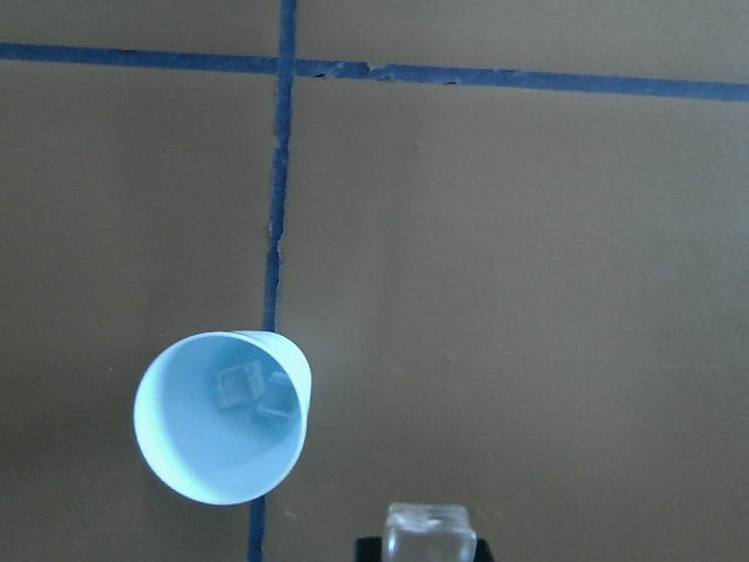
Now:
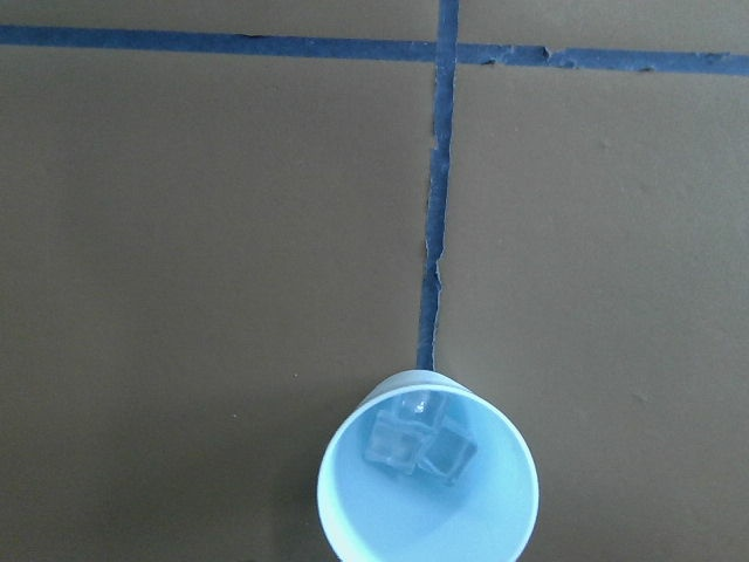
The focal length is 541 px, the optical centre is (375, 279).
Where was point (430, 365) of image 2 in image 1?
[272, 328]
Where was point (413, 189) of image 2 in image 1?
[259, 180]
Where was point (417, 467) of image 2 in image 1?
[257, 413]
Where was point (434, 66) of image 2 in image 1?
[276, 77]
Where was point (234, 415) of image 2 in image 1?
[110, 369]
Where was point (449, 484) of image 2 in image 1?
[285, 421]
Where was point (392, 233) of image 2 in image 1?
[241, 218]
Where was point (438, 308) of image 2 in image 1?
[279, 281]
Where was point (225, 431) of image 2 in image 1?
[102, 383]
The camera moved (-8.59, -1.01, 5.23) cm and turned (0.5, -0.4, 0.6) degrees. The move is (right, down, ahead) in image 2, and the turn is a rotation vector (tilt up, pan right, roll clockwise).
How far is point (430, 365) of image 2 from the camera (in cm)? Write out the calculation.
In image 1: (272, 328)
Lens distortion: small
With the camera's turn undone = (272, 328) rotated by (-0.5, 0.4, -0.6) degrees = (276, 334)
Shift in x = 276 - 430 = -154 px
Pixels from centre = 276 - 375 = -99 px
Depth = (focal length * move right - pixels from centre * move ahead) / shift = (541 * (-8.59) - (-99) * 5.23) / (-154) = (-4647.19 - (-517.77)) / (-154) = -4129.42 / (-154) = 26.8 cm
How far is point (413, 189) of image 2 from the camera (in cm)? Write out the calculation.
In image 1: (259, 180)
Lens distortion: small
With the camera's turn undone = (259, 180) rotated by (-0.5, 0.4, -0.6) degrees = (262, 186)
Shift in x = 262 - 413 = -151 px
Pixels from centre = 262 - 375 = -113 px
Depth = (focal length * move right - pixels from centre * move ahead) / shift = (541 * (-8.59) - (-113) * 5.23) / (-151) = (-4647.19 - (-590.99)) / (-151) = -4056.2 / (-151) = 26.9 cm
